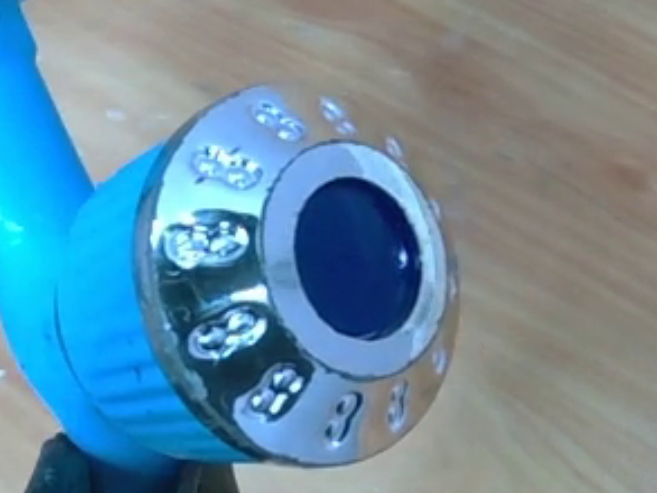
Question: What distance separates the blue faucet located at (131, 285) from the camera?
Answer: ~8.8 centimeters

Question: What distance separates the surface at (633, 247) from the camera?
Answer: ~24.2 centimeters

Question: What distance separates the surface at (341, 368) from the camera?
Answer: ~9.0 centimeters

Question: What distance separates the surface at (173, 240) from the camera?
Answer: ~8.6 centimeters

